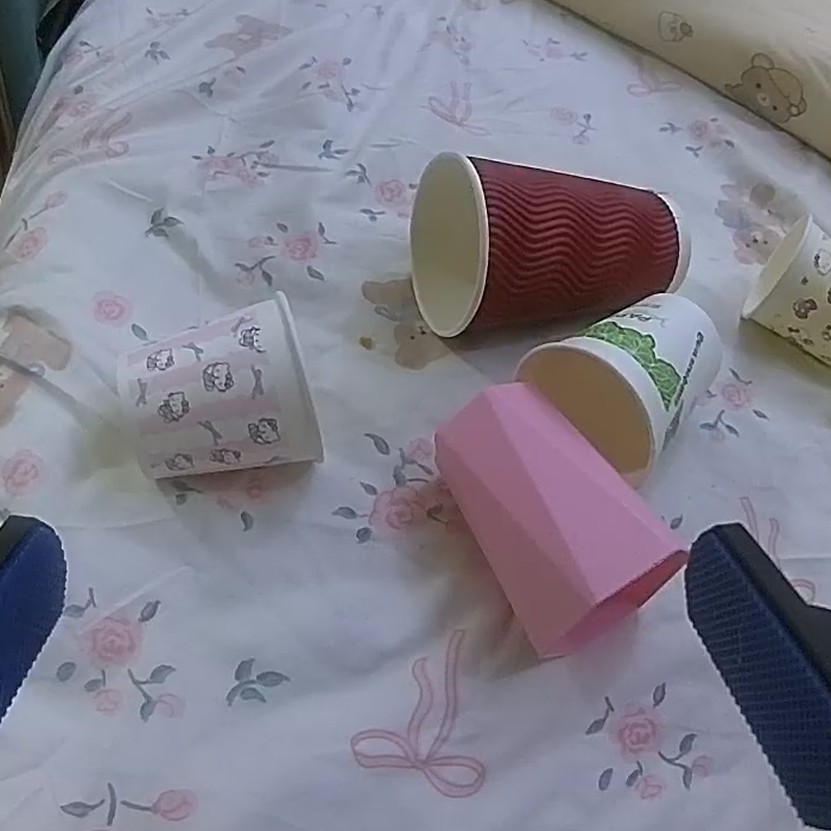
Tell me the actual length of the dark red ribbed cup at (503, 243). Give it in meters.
The real-world length of the dark red ribbed cup at (503, 243) comes to approximately 0.140 m.
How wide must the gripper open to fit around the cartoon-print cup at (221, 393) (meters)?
The width across the cartoon-print cup at (221, 393) works out to 0.068 m.
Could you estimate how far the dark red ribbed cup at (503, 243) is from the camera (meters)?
In camera coordinates, the dark red ribbed cup at (503, 243) has a depth of 0.308 m.
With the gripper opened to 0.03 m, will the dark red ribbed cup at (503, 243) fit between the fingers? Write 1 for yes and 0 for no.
0
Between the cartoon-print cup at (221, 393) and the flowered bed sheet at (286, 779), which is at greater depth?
Comparing the flowered bed sheet and the cartoon-print cup at (221, 393), the more distant object is the cartoon-print cup.
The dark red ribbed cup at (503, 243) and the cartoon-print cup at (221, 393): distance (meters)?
The cartoon-print cup at (221, 393) lies at a distance from the dark red ribbed cup at (503, 243) of about 0.134 m.
